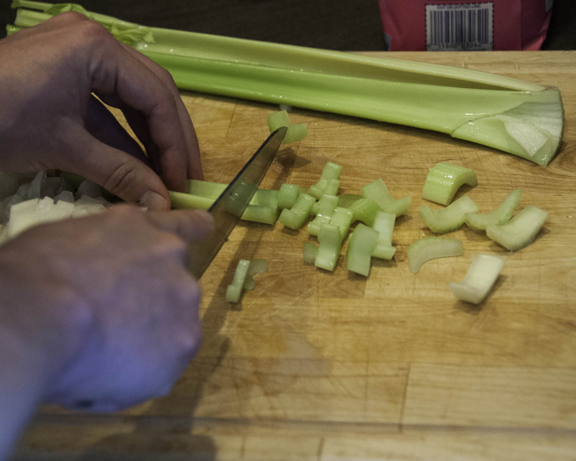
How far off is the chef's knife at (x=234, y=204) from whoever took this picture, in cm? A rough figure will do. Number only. 51
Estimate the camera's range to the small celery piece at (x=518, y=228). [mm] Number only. 491
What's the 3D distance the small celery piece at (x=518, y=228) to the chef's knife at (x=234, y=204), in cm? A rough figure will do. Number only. 18
